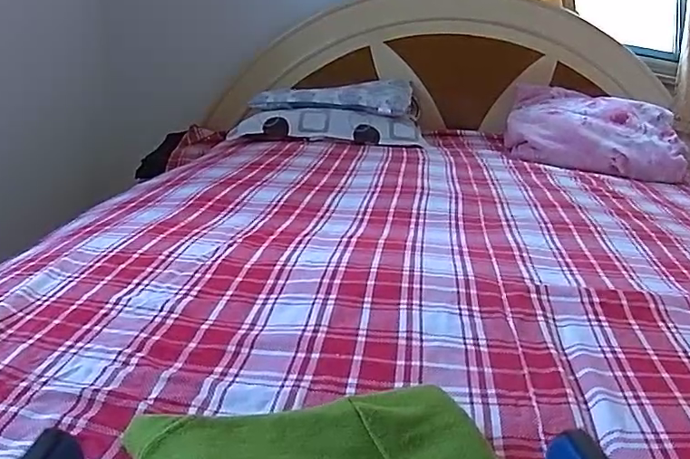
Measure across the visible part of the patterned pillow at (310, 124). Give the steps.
True span ≈ 55.8 cm
Opposite edges: (242, 121), (418, 129)
Span in pixels = √((418 - 242)² + (129 - 121)²) = 176 px
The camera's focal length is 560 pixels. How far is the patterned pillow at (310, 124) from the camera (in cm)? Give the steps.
Distance from the camera = focal length · true span / span in pixels = 560 · 55.8 / 176 = 177.5 cm
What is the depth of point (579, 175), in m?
1.37
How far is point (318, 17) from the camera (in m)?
1.90
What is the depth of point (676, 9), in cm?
170.6
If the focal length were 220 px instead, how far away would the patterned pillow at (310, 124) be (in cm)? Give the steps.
Distance from the camera = focal length · true span / span in pixels = 220 · 55.8 / 176 = 69.8 cm
